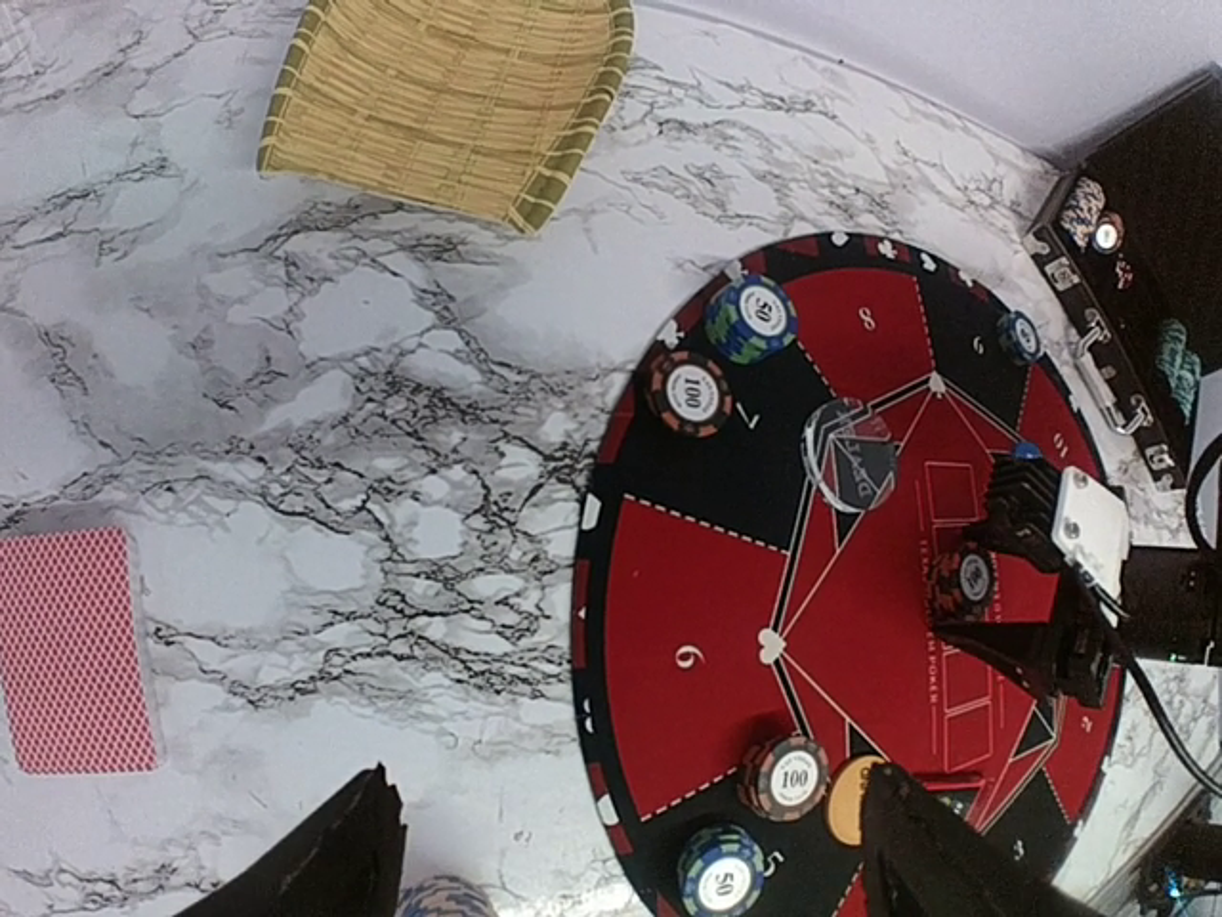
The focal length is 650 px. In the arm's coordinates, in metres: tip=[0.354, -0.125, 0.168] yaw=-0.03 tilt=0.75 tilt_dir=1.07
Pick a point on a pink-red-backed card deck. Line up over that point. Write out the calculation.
Pink-red-backed card deck: pixel (79, 686)
Spot straight below the gripper: (473, 693)
Error right in the picture ≈ -0.155 m
Error up in the picture ≈ -0.005 m
Picture right, in the arm's axes = (cos(yaw), sin(yaw)) = (cos(-0.03), sin(-0.03)) = (1.000, -0.030)
Picture up, in the arm's axes = (-sin(yaw), cos(yaw)) = (0.030, 1.000)
Move = error right · picture right + error up · picture up = -0.155 · (1.000, -0.030) + (-0.005) · (0.030, 1.000) = (-0.155, 0.000) m
New position = tip + move = (0.354, -0.125) + (-0.155, 0.000) = (0.199, -0.125) m
Length of the move = √((-0.155)² + 0.000²) = 0.155 m
Already lined up (within 0.02 m)? 0.155 ≥ 0.02, so no
